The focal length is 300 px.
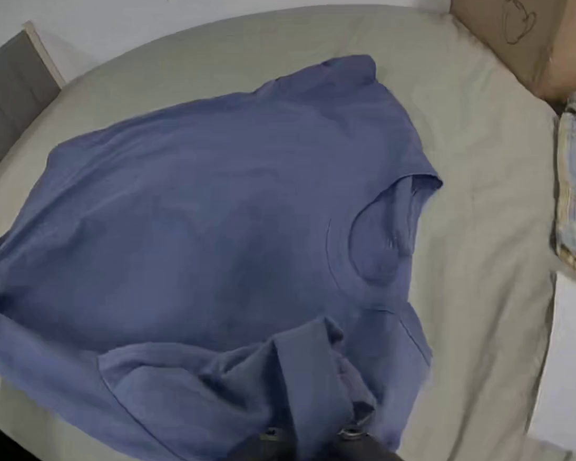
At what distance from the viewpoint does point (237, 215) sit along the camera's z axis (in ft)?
0.93

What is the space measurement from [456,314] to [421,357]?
0.163 ft

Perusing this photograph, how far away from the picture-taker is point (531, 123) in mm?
339

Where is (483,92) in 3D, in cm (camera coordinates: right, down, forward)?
(30.7, -24.4, 39.4)

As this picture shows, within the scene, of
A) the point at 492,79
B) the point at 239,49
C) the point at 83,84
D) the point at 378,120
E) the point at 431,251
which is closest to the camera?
the point at 431,251

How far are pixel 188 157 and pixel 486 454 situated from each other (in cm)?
41.9

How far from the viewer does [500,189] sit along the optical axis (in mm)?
272

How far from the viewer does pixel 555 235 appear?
229 mm

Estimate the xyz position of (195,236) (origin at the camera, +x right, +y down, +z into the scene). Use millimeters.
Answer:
(-89, 3, 281)

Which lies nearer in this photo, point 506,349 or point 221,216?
point 506,349

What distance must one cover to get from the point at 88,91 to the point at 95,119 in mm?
334

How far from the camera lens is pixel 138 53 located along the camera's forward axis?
86.6 cm

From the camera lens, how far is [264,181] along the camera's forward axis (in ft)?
1.00

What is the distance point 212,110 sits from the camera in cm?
41.6

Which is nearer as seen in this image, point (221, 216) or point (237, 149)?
point (221, 216)

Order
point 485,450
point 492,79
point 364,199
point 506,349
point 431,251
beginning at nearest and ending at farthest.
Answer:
1. point 485,450
2. point 506,349
3. point 431,251
4. point 364,199
5. point 492,79

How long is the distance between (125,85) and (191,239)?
62.9cm

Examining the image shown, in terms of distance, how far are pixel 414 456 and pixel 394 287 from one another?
0.424 ft

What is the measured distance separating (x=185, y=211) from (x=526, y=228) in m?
0.35

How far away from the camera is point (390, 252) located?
24.1cm

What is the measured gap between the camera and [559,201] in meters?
0.25

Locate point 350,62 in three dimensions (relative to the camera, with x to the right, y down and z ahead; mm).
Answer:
(91, -269, 426)

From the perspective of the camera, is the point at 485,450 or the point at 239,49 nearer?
the point at 485,450
